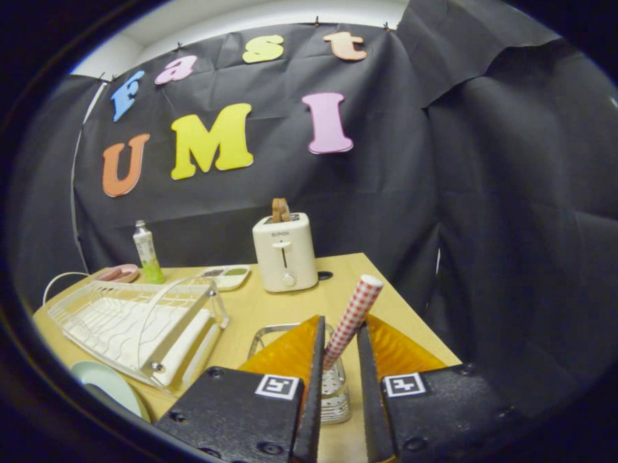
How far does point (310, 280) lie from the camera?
459 mm

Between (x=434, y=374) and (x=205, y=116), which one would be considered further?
(x=205, y=116)

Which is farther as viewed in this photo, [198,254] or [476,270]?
[198,254]

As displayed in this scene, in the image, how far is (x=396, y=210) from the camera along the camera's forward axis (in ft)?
2.532

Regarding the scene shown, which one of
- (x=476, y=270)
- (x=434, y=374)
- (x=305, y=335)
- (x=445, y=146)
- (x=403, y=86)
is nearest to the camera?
(x=434, y=374)

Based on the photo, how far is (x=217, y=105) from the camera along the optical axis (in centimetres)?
70.6

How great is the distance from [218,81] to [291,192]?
2.281 ft

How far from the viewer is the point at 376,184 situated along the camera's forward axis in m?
0.767

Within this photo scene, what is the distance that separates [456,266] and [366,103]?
0.793m

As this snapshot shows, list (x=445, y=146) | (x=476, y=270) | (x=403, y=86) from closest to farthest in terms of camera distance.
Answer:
(x=476, y=270), (x=445, y=146), (x=403, y=86)

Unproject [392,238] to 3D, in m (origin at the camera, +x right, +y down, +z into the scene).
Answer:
(0.307, 0.031, 0.787)

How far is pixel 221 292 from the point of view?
48.7 centimetres

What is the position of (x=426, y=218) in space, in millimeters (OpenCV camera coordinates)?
(445, -56, 762)

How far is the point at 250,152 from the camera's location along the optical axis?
2.439 feet

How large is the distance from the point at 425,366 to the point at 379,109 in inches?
36.62

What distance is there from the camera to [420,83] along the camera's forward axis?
63.8 cm

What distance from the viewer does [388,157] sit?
29.55 inches

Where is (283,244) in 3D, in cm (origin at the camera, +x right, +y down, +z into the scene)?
(-5.0, 2.8, 42.7)

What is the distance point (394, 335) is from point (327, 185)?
71.1 cm

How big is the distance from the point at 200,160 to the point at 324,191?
498 millimetres

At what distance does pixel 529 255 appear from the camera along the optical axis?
0.307 meters

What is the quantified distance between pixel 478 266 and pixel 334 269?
441mm

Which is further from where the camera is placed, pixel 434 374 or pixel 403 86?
pixel 403 86
